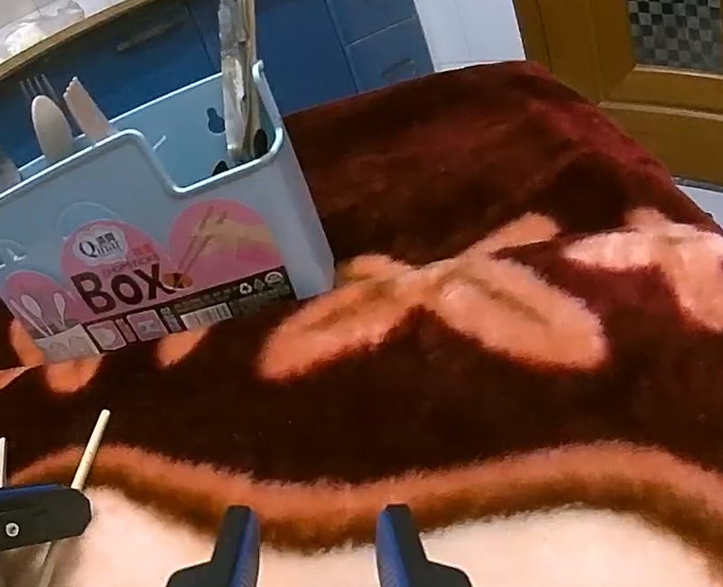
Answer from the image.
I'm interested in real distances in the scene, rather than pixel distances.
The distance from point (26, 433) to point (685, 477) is 0.29 meters.
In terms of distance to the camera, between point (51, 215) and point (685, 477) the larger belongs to point (51, 215).
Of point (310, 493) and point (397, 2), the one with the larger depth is point (397, 2).
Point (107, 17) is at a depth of 0.75 meters.
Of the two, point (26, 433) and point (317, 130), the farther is point (317, 130).
